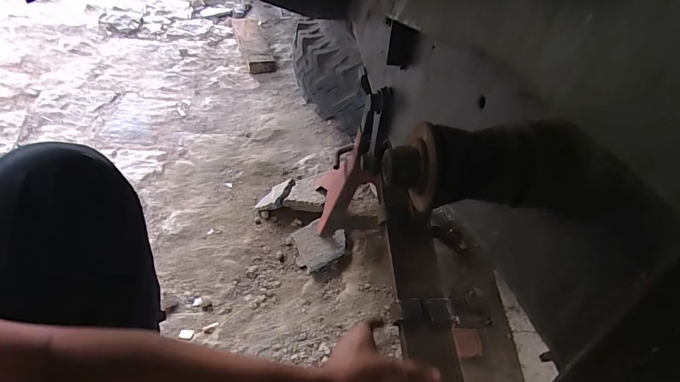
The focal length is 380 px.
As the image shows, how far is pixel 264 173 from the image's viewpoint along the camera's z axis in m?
1.04

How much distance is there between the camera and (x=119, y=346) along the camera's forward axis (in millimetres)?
306

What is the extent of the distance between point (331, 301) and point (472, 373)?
0.947ft

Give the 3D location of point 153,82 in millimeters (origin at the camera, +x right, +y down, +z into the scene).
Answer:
(-611, -357, 1256)

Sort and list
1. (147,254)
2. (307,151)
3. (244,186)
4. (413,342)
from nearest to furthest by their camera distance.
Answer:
1. (413,342)
2. (147,254)
3. (244,186)
4. (307,151)

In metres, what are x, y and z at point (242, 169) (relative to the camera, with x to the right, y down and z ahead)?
(-0.263, -0.057, 1.036)

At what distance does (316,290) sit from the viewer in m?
0.79

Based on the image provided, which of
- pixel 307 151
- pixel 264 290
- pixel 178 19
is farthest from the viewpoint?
pixel 178 19

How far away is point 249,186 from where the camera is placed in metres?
1.00

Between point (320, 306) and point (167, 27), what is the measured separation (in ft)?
4.38

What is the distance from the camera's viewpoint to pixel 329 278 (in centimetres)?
81.2

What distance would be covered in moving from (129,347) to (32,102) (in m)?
1.15

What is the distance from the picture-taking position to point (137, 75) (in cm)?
127.1

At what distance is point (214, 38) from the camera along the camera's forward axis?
150.4 cm

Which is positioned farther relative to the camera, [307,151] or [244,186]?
[307,151]

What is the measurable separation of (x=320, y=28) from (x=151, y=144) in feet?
1.89

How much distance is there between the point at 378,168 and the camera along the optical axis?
54.1 centimetres

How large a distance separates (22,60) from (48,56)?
0.235 feet

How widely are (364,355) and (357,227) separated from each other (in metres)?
0.46

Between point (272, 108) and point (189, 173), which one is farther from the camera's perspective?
point (272, 108)

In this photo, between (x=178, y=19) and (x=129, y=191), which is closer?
(x=129, y=191)

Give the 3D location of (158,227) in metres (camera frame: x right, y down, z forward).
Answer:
(-0.417, 0.083, 0.878)

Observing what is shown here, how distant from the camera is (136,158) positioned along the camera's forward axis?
1022 mm
